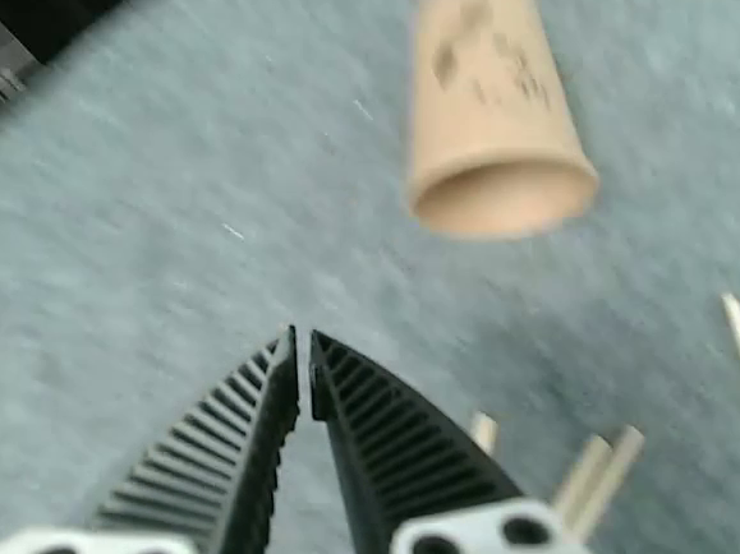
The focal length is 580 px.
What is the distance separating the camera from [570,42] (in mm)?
298

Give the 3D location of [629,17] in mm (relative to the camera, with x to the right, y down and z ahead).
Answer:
(132, -133, 300)

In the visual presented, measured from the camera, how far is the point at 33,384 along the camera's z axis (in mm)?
278

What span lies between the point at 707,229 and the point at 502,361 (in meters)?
0.116

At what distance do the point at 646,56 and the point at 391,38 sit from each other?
5.04 inches

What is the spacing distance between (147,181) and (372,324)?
0.140 m

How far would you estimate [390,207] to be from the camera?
28.2cm

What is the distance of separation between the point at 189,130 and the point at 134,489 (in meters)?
0.249

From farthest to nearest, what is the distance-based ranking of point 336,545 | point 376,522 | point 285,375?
point 336,545
point 285,375
point 376,522

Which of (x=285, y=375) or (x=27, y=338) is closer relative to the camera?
(x=285, y=375)

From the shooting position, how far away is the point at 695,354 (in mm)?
259

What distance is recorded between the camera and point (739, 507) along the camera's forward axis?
24.3 centimetres

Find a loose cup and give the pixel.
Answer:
(499,114)

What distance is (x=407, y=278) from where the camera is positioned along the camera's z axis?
0.893ft

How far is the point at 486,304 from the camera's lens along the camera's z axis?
0.267 metres

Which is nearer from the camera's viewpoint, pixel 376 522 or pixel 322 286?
pixel 376 522

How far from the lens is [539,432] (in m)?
0.253

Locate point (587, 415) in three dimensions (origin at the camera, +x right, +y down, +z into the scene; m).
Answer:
(0.095, 0.060, 0.254)
